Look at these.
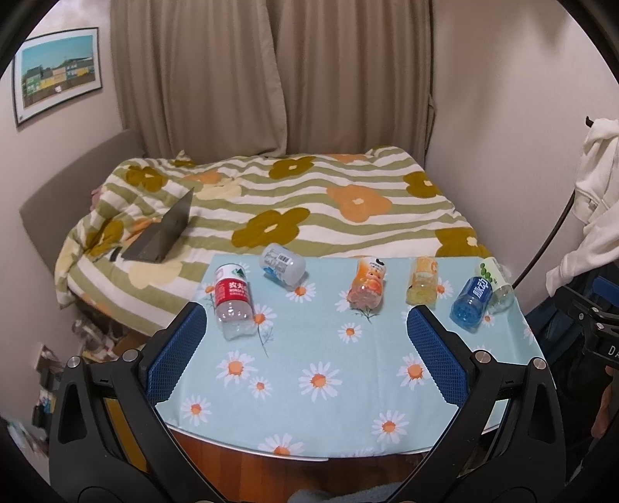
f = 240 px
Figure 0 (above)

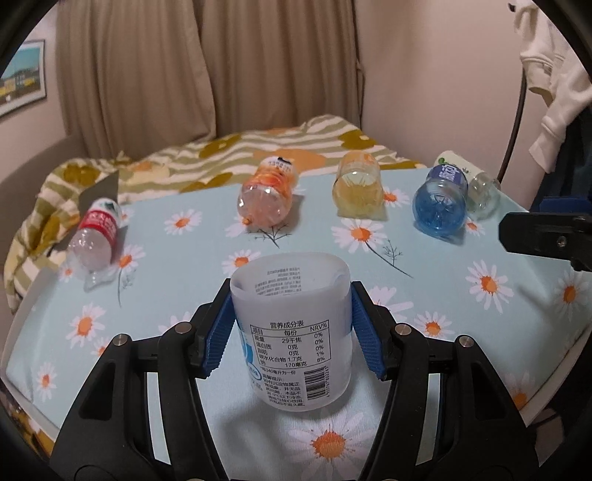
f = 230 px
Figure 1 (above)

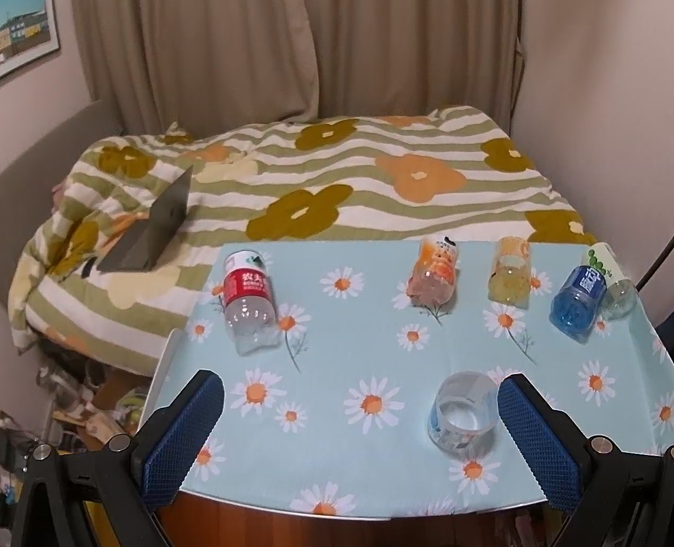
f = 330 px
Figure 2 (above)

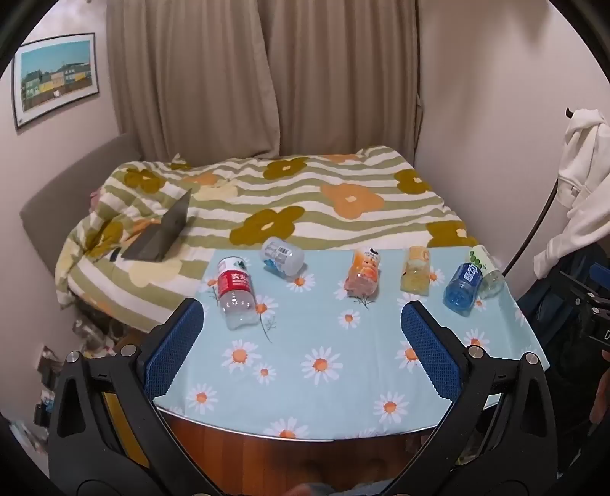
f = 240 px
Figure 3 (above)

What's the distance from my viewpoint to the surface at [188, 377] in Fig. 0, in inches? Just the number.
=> 11.8
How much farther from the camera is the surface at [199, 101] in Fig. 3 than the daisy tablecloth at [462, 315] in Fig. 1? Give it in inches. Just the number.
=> 45.2
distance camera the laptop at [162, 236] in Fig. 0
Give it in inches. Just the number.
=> 28.5
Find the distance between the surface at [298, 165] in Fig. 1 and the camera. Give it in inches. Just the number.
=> 33.1
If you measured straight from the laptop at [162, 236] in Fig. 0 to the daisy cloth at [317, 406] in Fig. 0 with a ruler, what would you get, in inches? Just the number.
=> 28.7
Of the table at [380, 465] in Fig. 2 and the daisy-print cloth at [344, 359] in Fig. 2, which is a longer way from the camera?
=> daisy-print cloth
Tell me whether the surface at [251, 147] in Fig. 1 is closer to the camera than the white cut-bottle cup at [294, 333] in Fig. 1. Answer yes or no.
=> no
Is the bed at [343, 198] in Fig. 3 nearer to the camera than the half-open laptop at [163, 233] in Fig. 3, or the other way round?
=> half-open laptop
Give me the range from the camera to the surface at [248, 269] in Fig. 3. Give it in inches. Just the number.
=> 19.4
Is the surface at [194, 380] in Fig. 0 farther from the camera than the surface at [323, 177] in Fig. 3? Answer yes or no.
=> no
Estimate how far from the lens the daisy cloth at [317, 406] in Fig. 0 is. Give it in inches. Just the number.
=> 10.8
